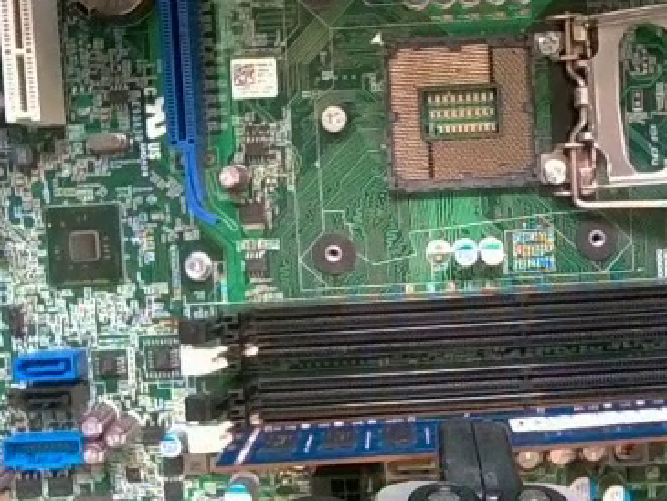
After an up-down flip of the picture, where would the ram sit relative to the square processor socket: right or left? Format: JSON
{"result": "right"}
Which way should the camera turn, right or left, for the ram to still be visible after whatever is at the centre of the current view has left the frame? Format: JSON
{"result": "right"}
Suppose the image is mirrored top-to-bottom; is the ram then positioned lower in it than the square processor socket? Format: JSON
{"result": "no"}
If you stood in front of the camera, facing it, which way, right or left, would you turn your head to look straight at the square processor socket? Format: JSON
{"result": "left"}
A graduated filter darkens the photo progressively toward its bottom edge. Which of the ram or the square processor socket gets darkened more? Format: JSON
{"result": "the ram"}
